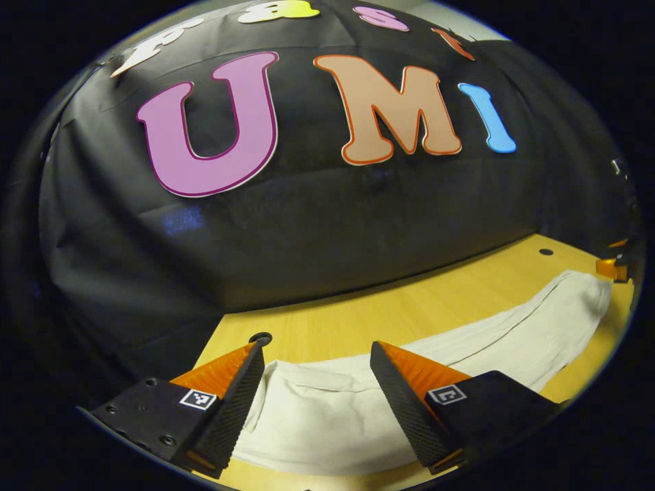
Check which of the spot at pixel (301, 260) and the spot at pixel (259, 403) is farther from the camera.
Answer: The spot at pixel (301, 260).
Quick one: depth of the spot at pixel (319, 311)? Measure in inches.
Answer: Roughly 19.6 in.
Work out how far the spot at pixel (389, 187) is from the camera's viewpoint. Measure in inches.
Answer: Roughly 16.9 in.
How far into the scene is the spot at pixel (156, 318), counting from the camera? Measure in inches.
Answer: Roughly 16.8 in.
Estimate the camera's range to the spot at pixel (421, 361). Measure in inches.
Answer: Roughly 4.1 in.
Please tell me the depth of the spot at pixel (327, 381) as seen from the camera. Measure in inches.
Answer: Roughly 10.5 in.
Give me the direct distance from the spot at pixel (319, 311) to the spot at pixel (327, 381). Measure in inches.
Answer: Roughly 9.3 in.
